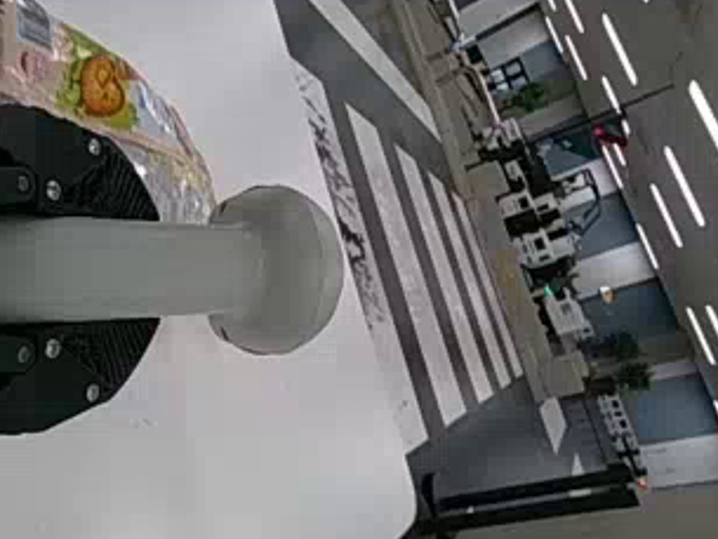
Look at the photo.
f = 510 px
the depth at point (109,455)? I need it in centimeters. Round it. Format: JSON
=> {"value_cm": 28}
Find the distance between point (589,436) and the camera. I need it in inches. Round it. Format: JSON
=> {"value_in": 402}
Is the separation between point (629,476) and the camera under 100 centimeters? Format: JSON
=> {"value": false}
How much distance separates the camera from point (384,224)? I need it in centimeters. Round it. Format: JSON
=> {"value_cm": 342}
